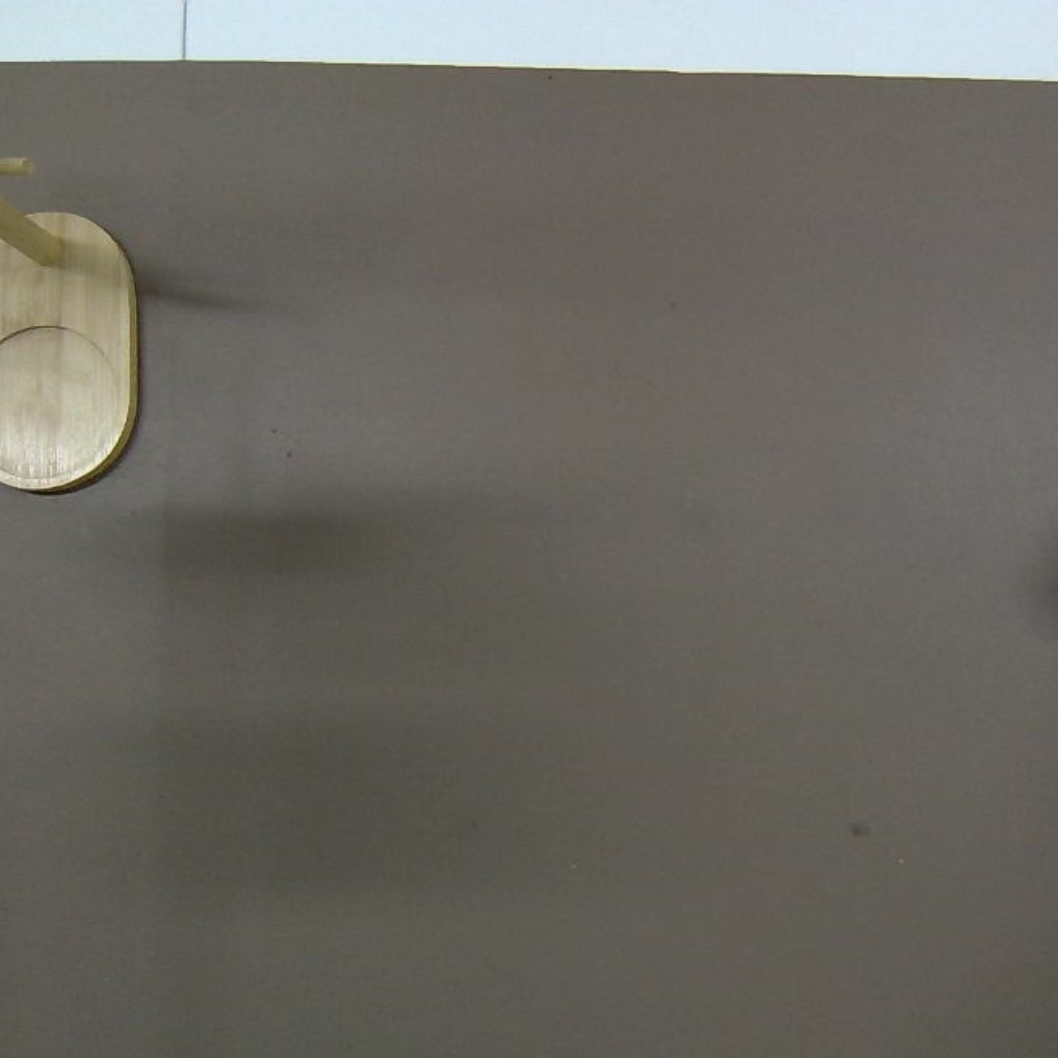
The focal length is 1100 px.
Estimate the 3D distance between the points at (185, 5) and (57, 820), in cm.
64.8
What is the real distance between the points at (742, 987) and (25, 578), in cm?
62.7
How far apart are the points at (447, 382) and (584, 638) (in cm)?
22.9
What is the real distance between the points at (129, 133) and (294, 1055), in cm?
72.7
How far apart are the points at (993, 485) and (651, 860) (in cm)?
39.0
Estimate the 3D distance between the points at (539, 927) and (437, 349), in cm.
45.3
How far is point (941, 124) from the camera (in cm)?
88.3
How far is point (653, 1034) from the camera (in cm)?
82.0
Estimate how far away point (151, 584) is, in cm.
84.3
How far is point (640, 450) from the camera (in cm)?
85.5
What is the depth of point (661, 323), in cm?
87.3
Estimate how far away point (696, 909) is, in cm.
83.6
